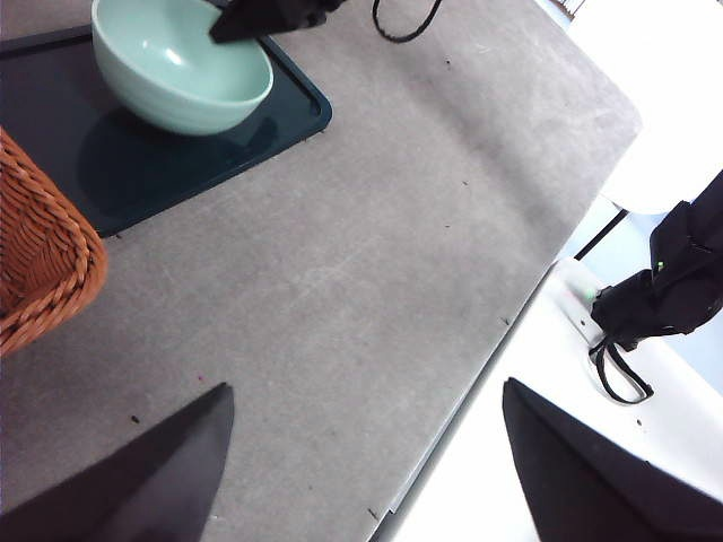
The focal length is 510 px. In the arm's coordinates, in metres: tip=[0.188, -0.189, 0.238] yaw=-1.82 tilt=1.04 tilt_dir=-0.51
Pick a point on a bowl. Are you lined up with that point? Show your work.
Bowl: pixel (189, 68)
Where the gripper would land if lowered vertically: (214, 537)
Offset right in the picture ≈ -0.085 m
Offset up in the picture ≈ 0.325 m
Picture right, in the arm's axes = (cos(yaw), sin(yaw)) = (cos(-1.82), sin(-1.82)) = (-0.247, -0.969)
Picture up, in the arm's axes = (-sin(yaw), cos(yaw)) = (0.969, -0.247)
Move = offset right · picture right + offset up · picture up = -0.085 · (-0.247, -0.969) + 0.325 · (0.969, -0.247) = (0.336, 0.002) m
Goal = tip + move = (0.188, -0.189) + (0.336, 0.002) = (0.524, -0.187) m
Distance to move = √(0.336² + 0.002²) = 0.336 m
Lined up (within 0.02 m)? 0.336 ≥ 0.02, so no
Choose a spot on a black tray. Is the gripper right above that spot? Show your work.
Black tray: pixel (124, 169)
Where the gripper would land if lowered vertically: (214, 537)
Offset right in the picture ≈ -0.105 m
Offset up in the picture ≈ 0.223 m
Picture right, in the arm's axes = (cos(yaw), sin(yaw)) = (cos(-1.82), sin(-1.82)) = (-0.247, -0.969)
Picture up, in the arm's axes = (-sin(yaw), cos(yaw)) = (0.969, -0.247)
Move = offset right · picture right + offset up · picture up = -0.105 · (-0.247, -0.969) + 0.223 · (0.969, -0.247) = (0.242, 0.047) m
Goal = tip + move = (0.188, -0.189) + (0.242, 0.047) = (0.430, -0.142) m
Distance to move = √(0.242² + 0.047²) = 0.247 m
Lined up (within 0.02 m)? 0.247 ≥ 0.02, so no
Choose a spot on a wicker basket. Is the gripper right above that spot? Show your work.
Wicker basket: pixel (53, 260)
Where the gripper would land if lowered vertically: (214, 537)
Offset right in the picture ≈ -0.114 m
Offset up in the picture ≈ 0.116 m
Picture right, in the arm's axes = (cos(yaw), sin(yaw)) = (cos(-1.82), sin(-1.82)) = (-0.247, -0.969)
Picture up, in the arm's axes = (-sin(yaw), cos(yaw)) = (0.969, -0.247)
Move = offset right · picture right + offset up · picture up = -0.114 · (-0.247, -0.969) + 0.116 · (0.969, -0.247) = (0.141, 0.082) m
Goal = tip + move = (0.188, -0.189) + (0.141, 0.082) = (0.329, -0.107) m
Distance to move = √(0.141² + 0.082²) = 0.163 m
Lined up (within 0.02 m)? 0.163 ≥ 0.02, so no
